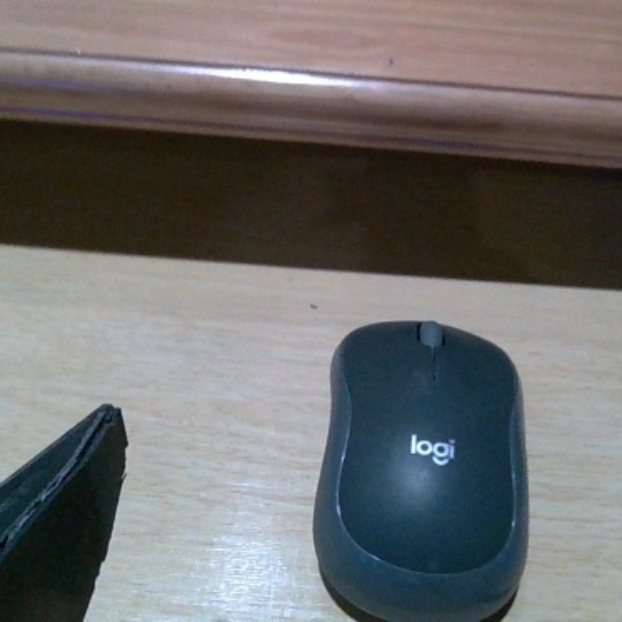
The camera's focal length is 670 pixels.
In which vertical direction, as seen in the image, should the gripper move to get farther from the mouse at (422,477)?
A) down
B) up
B) up

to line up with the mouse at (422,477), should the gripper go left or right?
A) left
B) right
B) right

